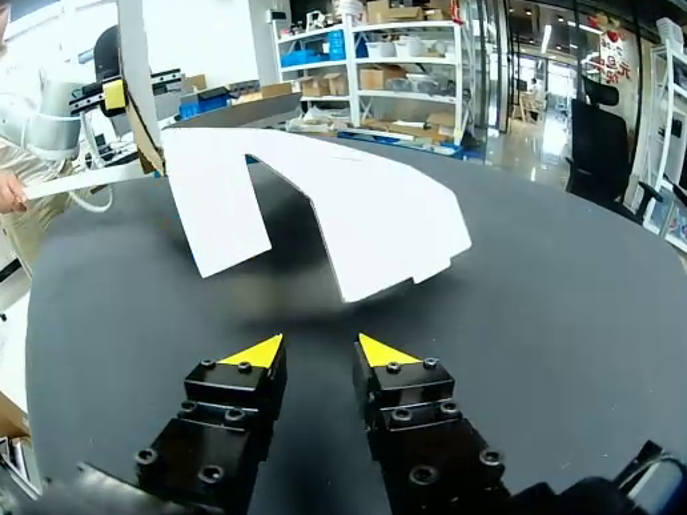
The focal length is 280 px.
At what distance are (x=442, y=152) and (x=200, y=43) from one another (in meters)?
3.10

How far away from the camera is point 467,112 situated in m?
2.18

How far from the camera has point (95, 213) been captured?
40.3 centimetres

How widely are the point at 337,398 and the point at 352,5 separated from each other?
3.17 meters

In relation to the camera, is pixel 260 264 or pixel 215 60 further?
pixel 215 60

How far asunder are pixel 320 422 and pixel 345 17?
10.332 ft

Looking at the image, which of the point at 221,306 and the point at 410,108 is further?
the point at 410,108

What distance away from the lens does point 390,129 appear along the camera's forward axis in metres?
2.54

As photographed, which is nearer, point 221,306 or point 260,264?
point 221,306

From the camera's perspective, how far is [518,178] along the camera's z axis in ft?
1.32

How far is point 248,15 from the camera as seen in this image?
7.954 feet

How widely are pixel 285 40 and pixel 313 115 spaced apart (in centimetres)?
111.9

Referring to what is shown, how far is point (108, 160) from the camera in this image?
985 millimetres

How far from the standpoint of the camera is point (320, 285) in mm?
228

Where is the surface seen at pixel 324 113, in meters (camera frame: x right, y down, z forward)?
(-0.212, -1.724, 3.058)

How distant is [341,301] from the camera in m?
0.21

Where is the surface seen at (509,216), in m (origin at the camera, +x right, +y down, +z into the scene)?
(0.207, -0.048, 0.303)

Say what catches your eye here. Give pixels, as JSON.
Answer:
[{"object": "rod", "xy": [73, 181]}]
